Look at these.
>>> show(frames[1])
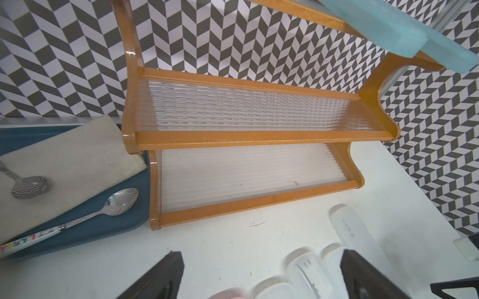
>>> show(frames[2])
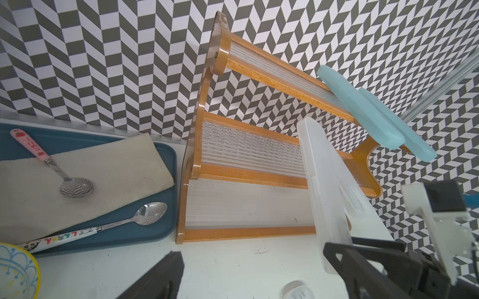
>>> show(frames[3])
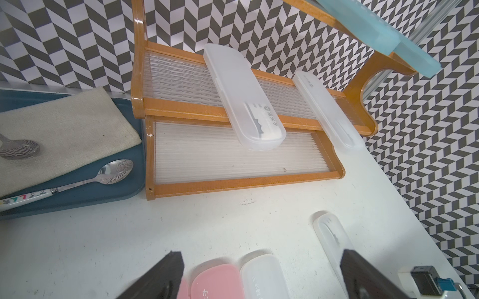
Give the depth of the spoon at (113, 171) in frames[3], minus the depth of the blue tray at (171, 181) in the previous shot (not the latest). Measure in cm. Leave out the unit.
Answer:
-8.2
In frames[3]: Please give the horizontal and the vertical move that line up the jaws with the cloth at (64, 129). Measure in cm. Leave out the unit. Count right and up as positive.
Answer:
-31.9, +0.2
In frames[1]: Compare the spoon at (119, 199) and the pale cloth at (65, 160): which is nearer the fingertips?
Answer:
spoon
